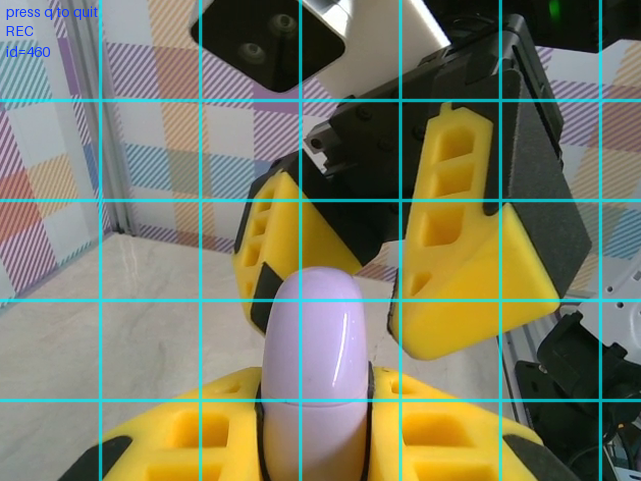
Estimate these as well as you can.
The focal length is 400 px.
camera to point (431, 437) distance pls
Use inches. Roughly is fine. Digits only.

3

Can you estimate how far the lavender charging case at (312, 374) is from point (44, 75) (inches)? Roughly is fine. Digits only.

30

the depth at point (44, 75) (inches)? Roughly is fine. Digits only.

24

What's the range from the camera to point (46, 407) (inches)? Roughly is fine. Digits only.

17

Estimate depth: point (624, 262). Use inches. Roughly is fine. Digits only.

27

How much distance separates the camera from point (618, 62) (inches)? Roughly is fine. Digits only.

21

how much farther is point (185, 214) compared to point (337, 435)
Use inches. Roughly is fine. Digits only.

30

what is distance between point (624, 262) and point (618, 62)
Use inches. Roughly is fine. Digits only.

13

